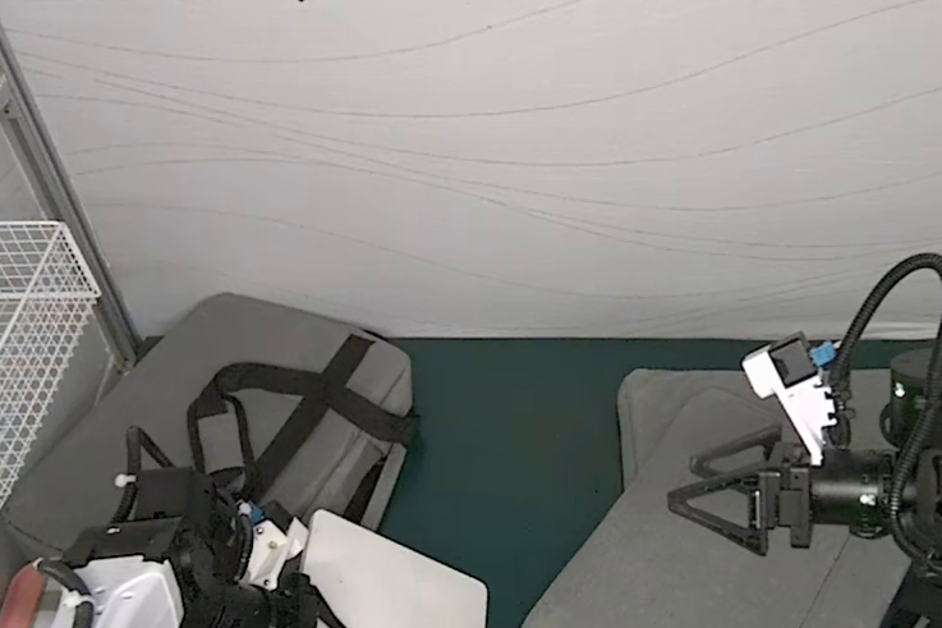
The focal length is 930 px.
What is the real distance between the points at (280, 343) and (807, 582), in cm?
68.7
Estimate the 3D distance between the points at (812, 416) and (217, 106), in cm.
71.5
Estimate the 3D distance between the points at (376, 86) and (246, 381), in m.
0.376
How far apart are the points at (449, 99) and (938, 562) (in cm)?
67.8
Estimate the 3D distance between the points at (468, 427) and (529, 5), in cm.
47.5
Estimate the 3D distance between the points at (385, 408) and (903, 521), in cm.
64.1
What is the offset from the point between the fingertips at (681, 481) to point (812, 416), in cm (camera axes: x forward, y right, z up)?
-5.8, 8.6, 5.1
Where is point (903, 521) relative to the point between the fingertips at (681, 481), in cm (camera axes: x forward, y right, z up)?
-11.3, 13.0, -2.0
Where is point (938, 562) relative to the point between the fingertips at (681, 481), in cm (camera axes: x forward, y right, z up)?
-13.6, 14.4, -4.4
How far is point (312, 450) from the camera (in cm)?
106.6
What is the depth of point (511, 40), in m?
0.942
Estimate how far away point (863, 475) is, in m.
0.669
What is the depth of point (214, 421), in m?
1.073
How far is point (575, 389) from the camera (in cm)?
116.0
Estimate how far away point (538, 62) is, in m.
0.965
